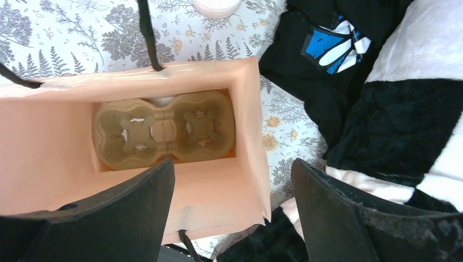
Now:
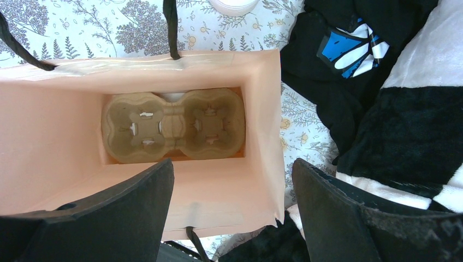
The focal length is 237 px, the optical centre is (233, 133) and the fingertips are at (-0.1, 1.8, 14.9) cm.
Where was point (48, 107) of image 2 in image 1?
[37, 121]
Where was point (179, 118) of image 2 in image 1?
[170, 122]
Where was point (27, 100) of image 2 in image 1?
[17, 114]
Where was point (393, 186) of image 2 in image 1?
[379, 178]
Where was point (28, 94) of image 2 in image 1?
[17, 109]
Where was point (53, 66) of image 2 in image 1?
[39, 83]
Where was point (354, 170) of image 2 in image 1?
[342, 163]
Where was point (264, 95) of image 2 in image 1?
[249, 97]
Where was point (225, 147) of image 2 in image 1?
[217, 148]
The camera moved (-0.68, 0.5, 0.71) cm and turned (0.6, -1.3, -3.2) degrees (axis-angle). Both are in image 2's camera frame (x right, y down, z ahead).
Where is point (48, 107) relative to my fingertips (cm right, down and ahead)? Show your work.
In image 1: (37, 121)
Lens distortion: small
With the camera's turn undone = (37, 121) rotated by (-0.6, 1.3, 3.2) degrees = (47, 113)
Shift in y = 113 − 107 = 6 px, too small to triangulate
Depth ≈ 24.1 cm
Right of the camera ≈ -19.1 cm
Down from the camera ≈ -2.7 cm
From the fingertips = (right, down, depth) − fingertips = (-19.1, -2.7, 24.1) − (-0.1, 1.8, 14.9) = (-19.0, -4.5, 9.2) cm
Would closing now pinch that exact spot? no
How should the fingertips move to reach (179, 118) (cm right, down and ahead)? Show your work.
In image 1: (170, 122)
Lens distortion: small
With the camera's turn undone = (170, 122) rotated by (-0.6, 1.3, 3.2) degrees = (176, 121)
Shift in x = 176 − 179 = -3 px, too small to triangulate
Depth ≈ 35.9 cm
Right of the camera = (x − centre x) × depth / focal length = (179 − 233) × 35.9 / 237 = -8.2 cm
Down from the camera = (y − centre y) × depth / focal length = (118 − 133) × 35.9 / 237 = -2.3 cm
From the fingertips = (right, down, depth) − fingertips = (-8.2, -2.3, 35.9) − (-0.1, 1.8, 14.9) = (-8.1, -4.1, 21.0) cm
Would closing now pinch that exact spot? no
